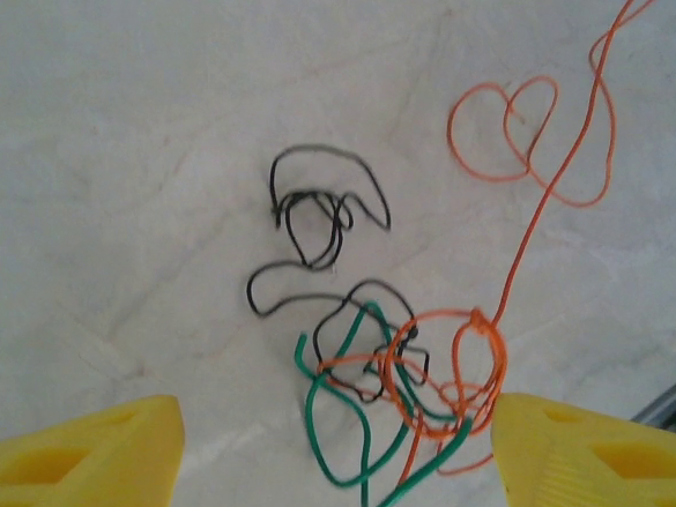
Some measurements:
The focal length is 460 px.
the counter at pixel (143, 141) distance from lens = 17 cm
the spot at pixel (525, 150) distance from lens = 27 cm
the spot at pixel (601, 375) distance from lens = 30 cm
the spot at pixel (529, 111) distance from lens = 27 cm
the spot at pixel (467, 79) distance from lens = 25 cm
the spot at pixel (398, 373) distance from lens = 22 cm
